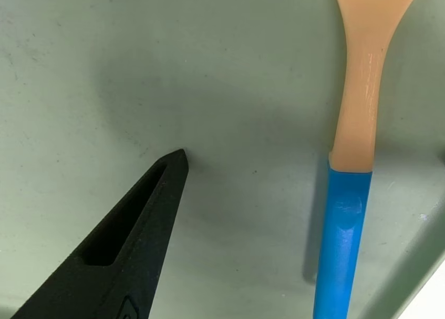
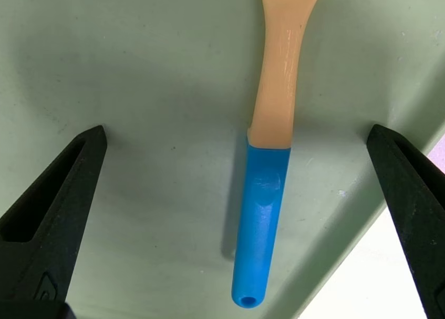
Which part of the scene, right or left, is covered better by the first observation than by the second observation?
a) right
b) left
b) left
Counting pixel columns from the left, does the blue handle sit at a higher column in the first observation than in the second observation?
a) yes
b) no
a) yes
